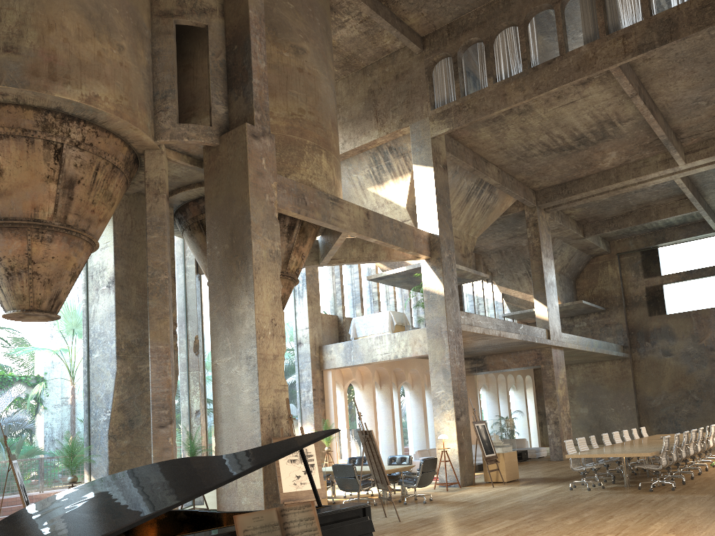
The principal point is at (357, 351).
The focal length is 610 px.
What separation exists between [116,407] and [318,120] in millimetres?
7009

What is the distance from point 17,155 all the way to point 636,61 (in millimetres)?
12818

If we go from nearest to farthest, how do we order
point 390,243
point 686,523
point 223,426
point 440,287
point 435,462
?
point 686,523
point 223,426
point 435,462
point 390,243
point 440,287

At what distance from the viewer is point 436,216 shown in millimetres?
15452

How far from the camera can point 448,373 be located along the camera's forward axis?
15.0 meters

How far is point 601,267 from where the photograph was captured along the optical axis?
2895cm

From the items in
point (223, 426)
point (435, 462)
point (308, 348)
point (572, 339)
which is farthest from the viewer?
point (572, 339)

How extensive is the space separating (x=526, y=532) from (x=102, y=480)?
22.7 feet

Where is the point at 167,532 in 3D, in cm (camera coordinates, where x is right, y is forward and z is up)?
(-93, 299, -88)

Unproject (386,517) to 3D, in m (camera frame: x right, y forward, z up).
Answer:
(0.51, 10.72, -2.91)

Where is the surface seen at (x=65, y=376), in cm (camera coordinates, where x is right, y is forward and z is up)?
(-2068, 4352, -182)

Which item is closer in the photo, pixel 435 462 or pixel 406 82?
pixel 435 462

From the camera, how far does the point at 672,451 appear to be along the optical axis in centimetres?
1247

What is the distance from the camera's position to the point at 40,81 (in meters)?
8.24

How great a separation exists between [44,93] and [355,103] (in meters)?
10.6

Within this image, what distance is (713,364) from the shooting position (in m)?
26.2

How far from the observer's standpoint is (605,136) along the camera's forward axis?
57.7 ft

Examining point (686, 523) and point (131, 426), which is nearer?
point (686, 523)

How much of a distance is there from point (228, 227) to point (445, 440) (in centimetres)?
783

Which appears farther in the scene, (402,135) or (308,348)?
(308,348)

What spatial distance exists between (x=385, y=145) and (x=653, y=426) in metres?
18.6

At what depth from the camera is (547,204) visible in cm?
2141

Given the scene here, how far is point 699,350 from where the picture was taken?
26.5 m
